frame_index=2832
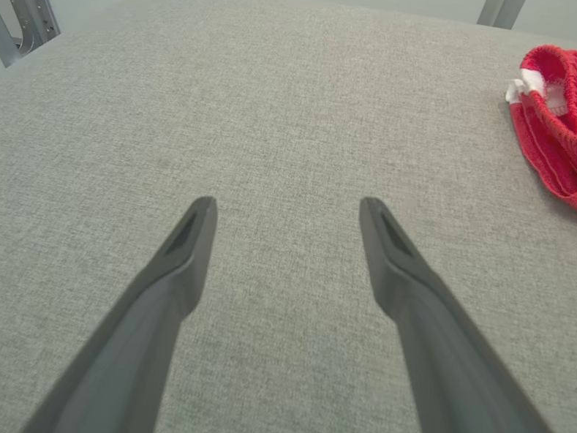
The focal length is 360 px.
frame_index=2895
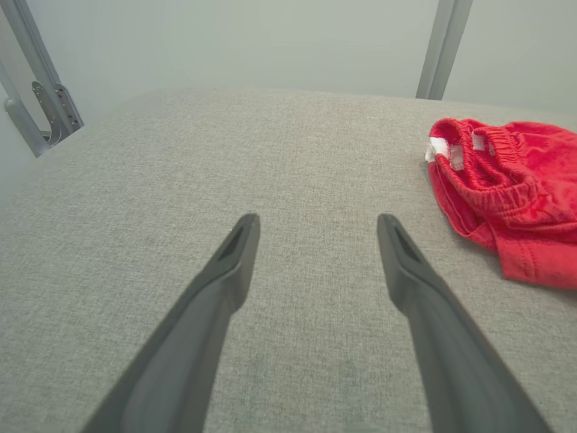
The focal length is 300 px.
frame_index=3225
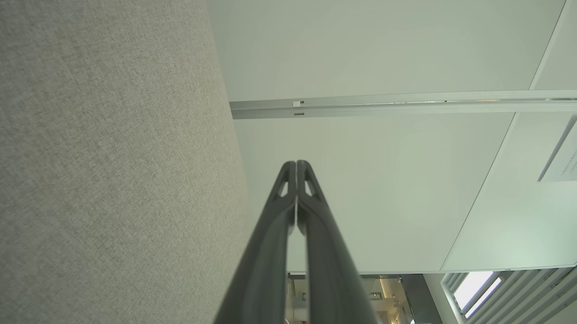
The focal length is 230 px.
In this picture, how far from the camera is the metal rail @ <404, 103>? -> About 67.0cm.
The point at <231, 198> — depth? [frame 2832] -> It's roughly 19.1cm from the lens.
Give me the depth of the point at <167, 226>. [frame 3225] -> Its depth is about 22.5cm.
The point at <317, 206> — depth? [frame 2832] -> Roughly 19.1cm from the viewpoint.
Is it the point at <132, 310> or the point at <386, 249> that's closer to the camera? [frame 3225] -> It's the point at <132, 310>.
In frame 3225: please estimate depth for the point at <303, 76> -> Looks like 67.4cm.
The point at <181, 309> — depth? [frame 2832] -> About 8.1cm from the camera.
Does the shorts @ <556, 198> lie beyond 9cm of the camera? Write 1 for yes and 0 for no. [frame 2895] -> 1
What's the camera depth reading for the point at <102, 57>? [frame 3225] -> I'd estimate 15.2cm.
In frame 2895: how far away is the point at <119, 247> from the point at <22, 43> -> Around 88.7cm.
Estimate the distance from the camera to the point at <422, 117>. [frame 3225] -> It's 70.1cm away.
